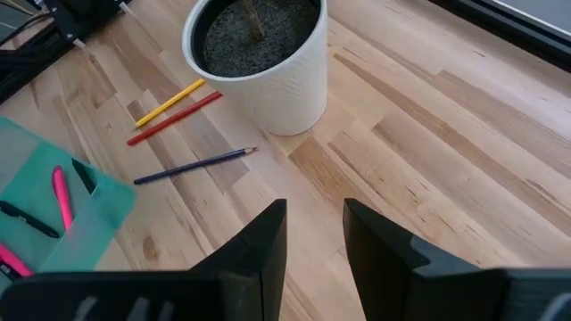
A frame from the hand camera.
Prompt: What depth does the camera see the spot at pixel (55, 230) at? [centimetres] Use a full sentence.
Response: The distance from the camera to the spot at pixel (55, 230) is 39cm.

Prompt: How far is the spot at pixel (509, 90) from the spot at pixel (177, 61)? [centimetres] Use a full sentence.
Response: Going straight from the spot at pixel (509, 90) to the spot at pixel (177, 61) covers 45cm.

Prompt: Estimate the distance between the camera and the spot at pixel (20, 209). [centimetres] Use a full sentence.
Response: The camera sees the spot at pixel (20, 209) at a depth of 42cm.

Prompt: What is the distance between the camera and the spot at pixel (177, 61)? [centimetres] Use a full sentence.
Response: Measured from the camera, the spot at pixel (177, 61) is 46cm away.

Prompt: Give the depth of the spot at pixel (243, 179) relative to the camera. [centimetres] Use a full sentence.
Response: In this image, the depth of the spot at pixel (243, 179) is roughly 35cm.

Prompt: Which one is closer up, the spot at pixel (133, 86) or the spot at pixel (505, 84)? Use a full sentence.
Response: Of the spot at pixel (133, 86) and the spot at pixel (505, 84), the lower depth value goes to the spot at pixel (505, 84).

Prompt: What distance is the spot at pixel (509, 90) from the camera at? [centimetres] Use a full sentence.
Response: The camera sees the spot at pixel (509, 90) at a depth of 31cm.

